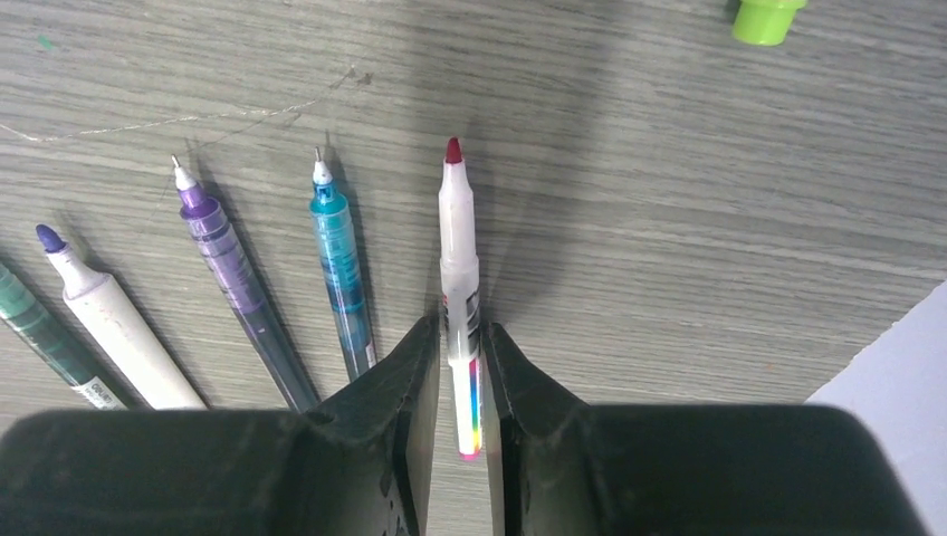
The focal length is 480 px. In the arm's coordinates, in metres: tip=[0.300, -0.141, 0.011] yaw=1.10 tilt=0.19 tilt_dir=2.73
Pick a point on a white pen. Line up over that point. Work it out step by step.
White pen: at (96, 300)
Going straight down, the gripper lands at: (458, 332)
Offset right in the image ≈ -0.102 m
Offset up in the image ≈ 0.018 m
Image right, in the arm's axes = (cos(yaw), sin(yaw)) = (cos(1.10), sin(1.10)) = (0.454, 0.891)
Image up, in the arm's axes = (-sin(yaw), cos(yaw)) = (-0.891, 0.454)
Move = offset right · image right + offset up · image up = -0.102 · (0.454, 0.891) + 0.018 · (-0.891, 0.454) = (-0.062, -0.083) m
Target = tip + move = (0.300, -0.141) + (-0.062, -0.083) = (0.238, -0.224) m
Distance to move = √((-0.062)² + (-0.083)²) = 0.104 m
Lined up before the move (within 0.02 m)? 0.104 ≥ 0.02, so no
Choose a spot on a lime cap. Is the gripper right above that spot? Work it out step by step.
Lime cap: at (761, 32)
Going straight down, the gripper lands at: (458, 332)
Offset right in the image ≈ 0.055 m
Offset up in the image ≈ 0.088 m
Image right, in the arm's axes = (cos(yaw), sin(yaw)) = (cos(1.10), sin(1.10)) = (0.454, 0.891)
Image up, in the arm's axes = (-sin(yaw), cos(yaw)) = (-0.891, 0.454)
Move = offset right · image right + offset up · image up = 0.055 · (0.454, 0.891) + 0.088 · (-0.891, 0.454) = (-0.053, 0.089) m
Target = tip + move = (0.300, -0.141) + (-0.053, 0.089) = (0.247, -0.052) m
Distance to move = √((-0.053)² + 0.089²) = 0.104 m
Lined up (within 0.02 m)? 0.104 ≥ 0.02, so no
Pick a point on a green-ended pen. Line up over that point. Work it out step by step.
Green-ended pen: at (44, 334)
Going straight down, the gripper lands at: (458, 332)
Offset right in the image ≈ -0.128 m
Offset up in the image ≈ 0.001 m
Image right, in the arm's axes = (cos(yaw), sin(yaw)) = (cos(1.10), sin(1.10)) = (0.454, 0.891)
Image up, in the arm's axes = (-sin(yaw), cos(yaw)) = (-0.891, 0.454)
Move = offset right · image right + offset up · image up = -0.128 · (0.454, 0.891) + 0.001 · (-0.891, 0.454) = (-0.059, -0.114) m
Target = tip + move = (0.300, -0.141) + (-0.059, -0.114) = (0.241, -0.255) m
Distance to move = √((-0.059)² + (-0.114)²) = 0.128 m
Lined up before the move (within 0.02 m)? 0.128 ≥ 0.02, so no
